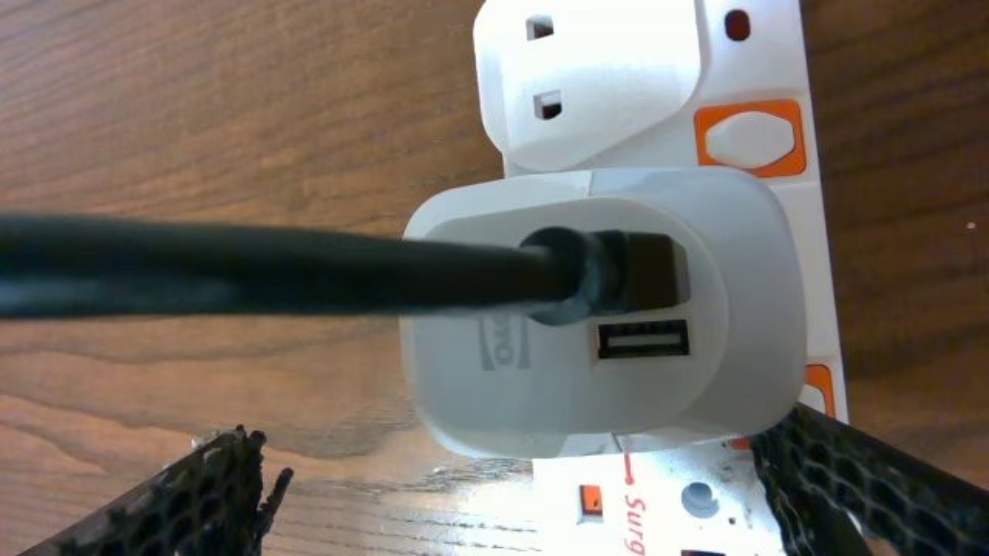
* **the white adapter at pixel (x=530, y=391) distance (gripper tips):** 1 in
